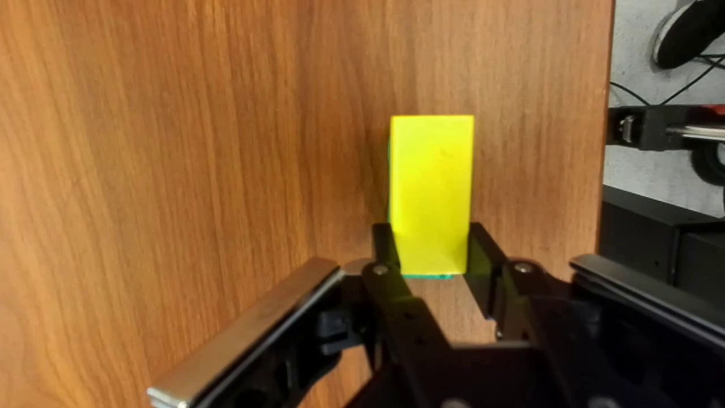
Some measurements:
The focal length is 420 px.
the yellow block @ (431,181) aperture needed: 3 centimetres
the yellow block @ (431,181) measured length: 6 centimetres
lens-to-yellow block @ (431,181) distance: 15 centimetres
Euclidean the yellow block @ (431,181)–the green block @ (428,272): 4 centimetres
